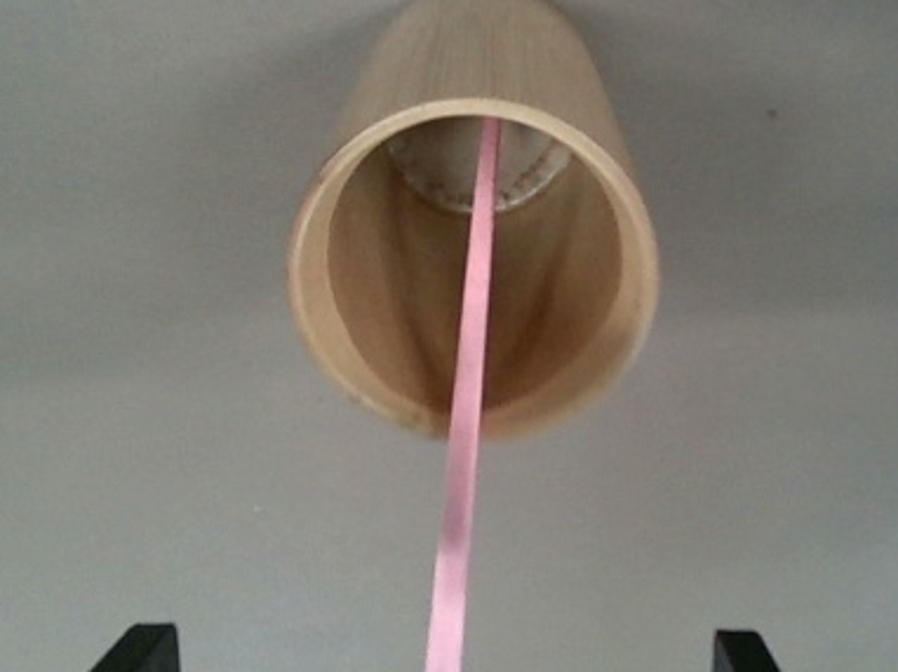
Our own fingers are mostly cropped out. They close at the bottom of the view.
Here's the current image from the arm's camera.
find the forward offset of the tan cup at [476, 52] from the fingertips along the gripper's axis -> The forward distance from the fingertips along the gripper's axis to the tan cup at [476, 52] is 0.050 metres.
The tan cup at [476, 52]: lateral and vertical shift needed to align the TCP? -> For a straight-on approach to the tan cup at [476, 52], shift the end effector 0.002 metres right and 0.114 metres up.
